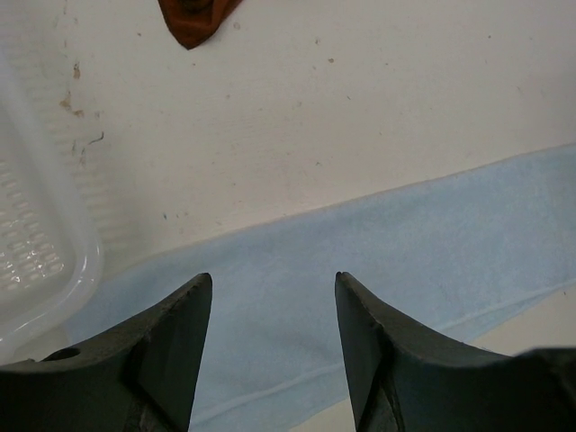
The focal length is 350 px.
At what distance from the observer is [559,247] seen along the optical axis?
1.423 ft

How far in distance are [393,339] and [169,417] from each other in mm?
63

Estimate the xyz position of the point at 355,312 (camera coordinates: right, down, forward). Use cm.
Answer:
(1.9, 2.9, 10.7)

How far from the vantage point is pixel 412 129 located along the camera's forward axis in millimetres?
405

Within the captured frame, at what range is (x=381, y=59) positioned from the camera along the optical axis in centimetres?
41.1

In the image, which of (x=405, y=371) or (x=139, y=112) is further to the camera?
(x=139, y=112)

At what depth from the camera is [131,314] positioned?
0.950ft

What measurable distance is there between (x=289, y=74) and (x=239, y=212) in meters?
0.161

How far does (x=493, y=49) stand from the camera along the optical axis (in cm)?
46.8

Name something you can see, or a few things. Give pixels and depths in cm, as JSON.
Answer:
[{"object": "blue towel", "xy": [405, 243], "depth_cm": 37.3}, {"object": "basket", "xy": [35, 261], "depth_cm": 27.5}, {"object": "rust towel", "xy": [193, 19], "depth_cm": 34.4}]

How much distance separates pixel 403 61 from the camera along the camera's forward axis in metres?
0.421

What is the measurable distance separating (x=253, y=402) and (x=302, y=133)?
0.851ft

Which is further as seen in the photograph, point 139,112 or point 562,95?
point 562,95

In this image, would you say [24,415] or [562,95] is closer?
[24,415]

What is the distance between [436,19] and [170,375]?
1.685ft

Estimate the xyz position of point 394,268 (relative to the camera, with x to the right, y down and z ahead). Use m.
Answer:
(0.105, 0.052, 0.364)

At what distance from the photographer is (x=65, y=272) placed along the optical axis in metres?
0.280

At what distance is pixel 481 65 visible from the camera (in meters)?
0.456
